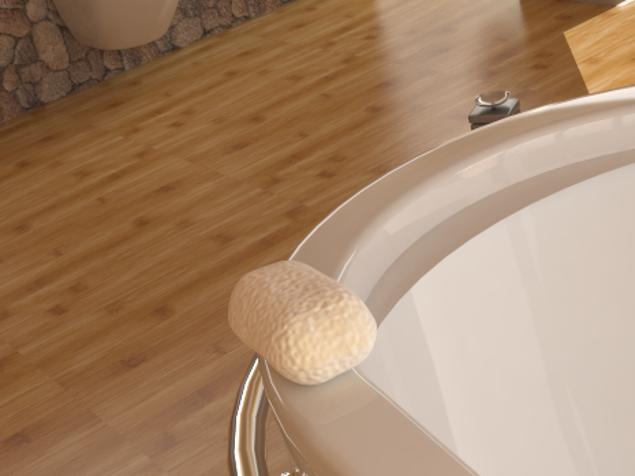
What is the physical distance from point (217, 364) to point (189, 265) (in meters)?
0.51

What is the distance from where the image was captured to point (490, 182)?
148 centimetres

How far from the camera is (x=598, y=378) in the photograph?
159cm

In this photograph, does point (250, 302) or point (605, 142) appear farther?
point (605, 142)

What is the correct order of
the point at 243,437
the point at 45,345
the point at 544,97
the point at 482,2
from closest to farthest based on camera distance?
1. the point at 243,437
2. the point at 45,345
3. the point at 544,97
4. the point at 482,2

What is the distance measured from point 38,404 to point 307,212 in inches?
35.5

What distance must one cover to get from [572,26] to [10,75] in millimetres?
1988

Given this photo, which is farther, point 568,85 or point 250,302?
point 568,85

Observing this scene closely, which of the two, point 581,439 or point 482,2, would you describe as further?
point 482,2

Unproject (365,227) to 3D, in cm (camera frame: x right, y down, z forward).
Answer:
(5, -1, 136)

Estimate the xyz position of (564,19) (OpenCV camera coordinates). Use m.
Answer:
(0.82, -0.73, 4.04)

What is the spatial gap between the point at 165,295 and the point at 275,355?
183cm

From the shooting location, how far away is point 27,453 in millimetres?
2384

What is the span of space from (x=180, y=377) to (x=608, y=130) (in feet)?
4.18

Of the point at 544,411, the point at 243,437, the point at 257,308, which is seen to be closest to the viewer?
the point at 257,308

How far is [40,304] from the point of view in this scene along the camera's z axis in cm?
297

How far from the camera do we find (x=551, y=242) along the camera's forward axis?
60.3 inches

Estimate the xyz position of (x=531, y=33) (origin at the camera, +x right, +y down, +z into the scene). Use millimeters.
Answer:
(705, -674, 3984)

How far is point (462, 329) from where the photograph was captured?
1.48 m

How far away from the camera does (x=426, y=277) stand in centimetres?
143

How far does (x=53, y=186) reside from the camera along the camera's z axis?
12.1ft

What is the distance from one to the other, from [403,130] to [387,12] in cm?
123

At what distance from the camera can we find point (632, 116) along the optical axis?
1.50 metres
